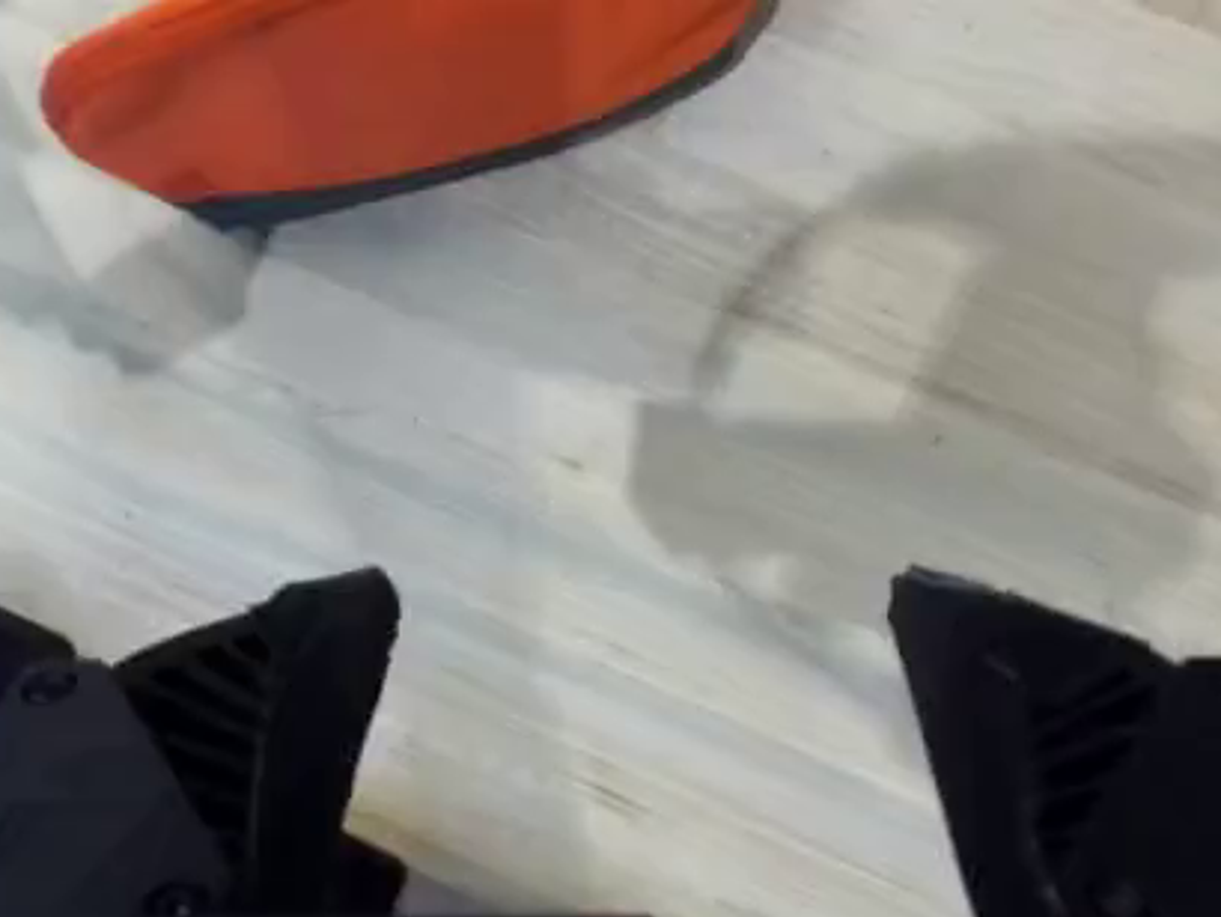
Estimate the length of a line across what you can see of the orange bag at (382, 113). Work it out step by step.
Real size ≈ 19.0 cm
Opposite edges: (46, 113), (641, 113)
Apparent size = 641 - 46 = 595 px
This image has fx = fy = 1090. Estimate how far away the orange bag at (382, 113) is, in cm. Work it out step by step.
Distance = focal length · real size / apparent size = 1090 · 19.0 / 595 = 34.8 cm
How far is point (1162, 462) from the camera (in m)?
0.37
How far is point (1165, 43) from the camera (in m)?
0.34
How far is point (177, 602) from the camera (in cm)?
46.9
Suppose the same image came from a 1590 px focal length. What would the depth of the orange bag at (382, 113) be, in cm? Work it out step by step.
Distance = focal length · real size / apparent size = 1590 · 19.0 / 595 = 50.8 cm
